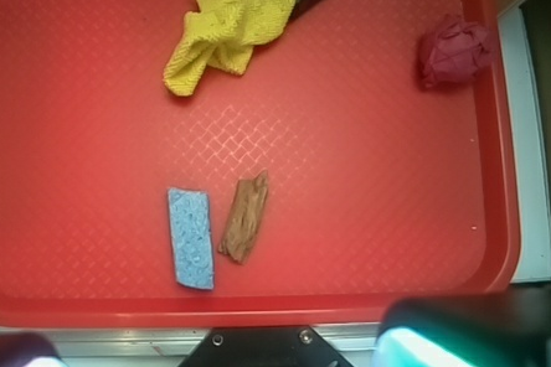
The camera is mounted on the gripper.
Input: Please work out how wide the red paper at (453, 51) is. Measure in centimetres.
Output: 5.0
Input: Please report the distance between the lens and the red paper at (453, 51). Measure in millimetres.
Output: 275
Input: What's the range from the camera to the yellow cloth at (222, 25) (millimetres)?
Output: 277
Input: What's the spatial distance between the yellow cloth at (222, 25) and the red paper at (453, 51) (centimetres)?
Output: 16.1
